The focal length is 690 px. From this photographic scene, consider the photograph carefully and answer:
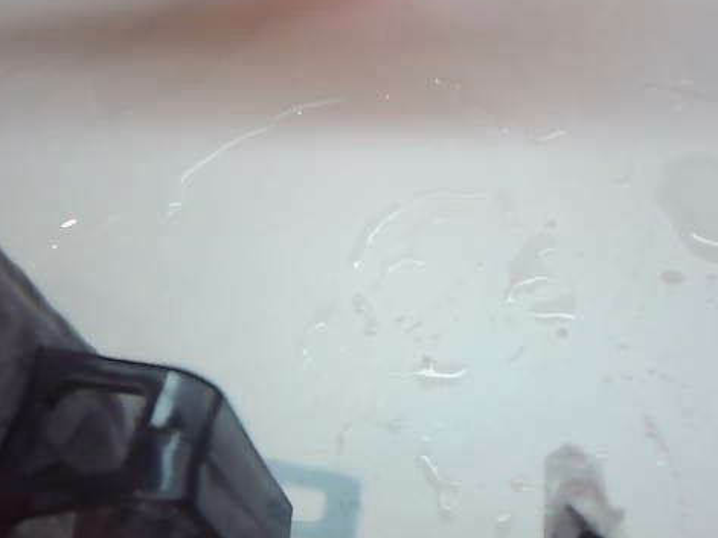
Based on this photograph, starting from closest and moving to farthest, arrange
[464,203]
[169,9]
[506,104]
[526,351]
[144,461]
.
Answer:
1. [144,461]
2. [526,351]
3. [464,203]
4. [506,104]
5. [169,9]

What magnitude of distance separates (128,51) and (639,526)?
0.952ft

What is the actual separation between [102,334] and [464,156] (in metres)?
0.13

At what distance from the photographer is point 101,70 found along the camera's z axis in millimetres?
320

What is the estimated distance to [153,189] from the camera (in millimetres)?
260

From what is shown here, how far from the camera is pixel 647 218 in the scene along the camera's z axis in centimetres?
19.8

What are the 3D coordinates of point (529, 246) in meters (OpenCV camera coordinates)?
(0.050, -0.007, 0.203)

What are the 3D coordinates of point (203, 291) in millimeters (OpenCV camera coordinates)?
(-50, 7, 223)

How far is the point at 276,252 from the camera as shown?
225 mm

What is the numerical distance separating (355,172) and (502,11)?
0.10 m

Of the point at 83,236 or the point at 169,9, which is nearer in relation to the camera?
the point at 83,236

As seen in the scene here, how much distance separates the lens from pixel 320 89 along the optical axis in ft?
0.90

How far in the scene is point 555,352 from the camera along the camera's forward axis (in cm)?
18.0

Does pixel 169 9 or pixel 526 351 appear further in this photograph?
pixel 169 9

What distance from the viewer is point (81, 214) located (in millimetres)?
261

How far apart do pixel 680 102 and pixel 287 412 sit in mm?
157

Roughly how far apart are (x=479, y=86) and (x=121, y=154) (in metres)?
0.14

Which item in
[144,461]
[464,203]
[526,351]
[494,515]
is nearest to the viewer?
[144,461]

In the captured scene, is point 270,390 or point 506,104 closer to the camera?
point 270,390

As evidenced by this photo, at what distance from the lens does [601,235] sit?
0.20 meters

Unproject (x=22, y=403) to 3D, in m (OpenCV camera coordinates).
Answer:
(-0.049, 0.020, 0.103)

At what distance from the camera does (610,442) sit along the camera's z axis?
0.536ft
